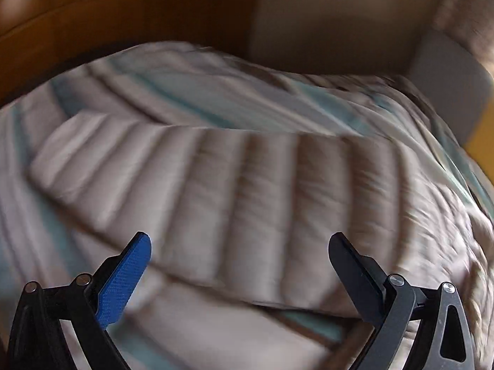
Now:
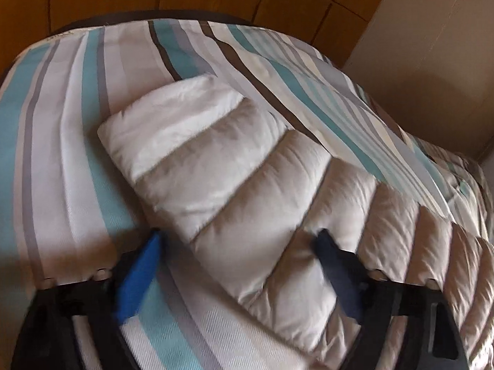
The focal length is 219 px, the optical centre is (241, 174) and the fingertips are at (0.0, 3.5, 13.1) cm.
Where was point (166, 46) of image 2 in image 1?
[61, 98]
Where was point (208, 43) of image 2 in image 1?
[85, 84]
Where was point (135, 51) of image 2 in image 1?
[44, 110]
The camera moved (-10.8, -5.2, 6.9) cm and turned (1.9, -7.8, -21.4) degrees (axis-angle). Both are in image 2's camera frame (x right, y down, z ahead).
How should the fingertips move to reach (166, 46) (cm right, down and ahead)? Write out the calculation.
In image 1: (61, 98)
Lens distortion: too large to triangulate
Depth by eye ≈ 23.1 cm
Right of the camera ≈ -9.5 cm
Down from the camera ≈ -16.2 cm
Offset = (right, down, depth) - fingertips = (-9.5, -16.2, 23.1) - (0.0, 3.5, 13.1) = (-9.5, -19.7, 10.0) cm
Is that point where the fingertips would close? no
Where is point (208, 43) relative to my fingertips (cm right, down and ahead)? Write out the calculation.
In image 1: (85, 84)
Lens distortion: too large to triangulate
Depth by eye ≈ 26.0 cm
Right of the camera ≈ -4.5 cm
Down from the camera ≈ -18.0 cm
Offset = (right, down, depth) - fingertips = (-4.5, -18.0, 26.0) - (0.0, 3.5, 13.1) = (-4.5, -21.5, 12.9) cm
Is that point where the fingertips would close? no
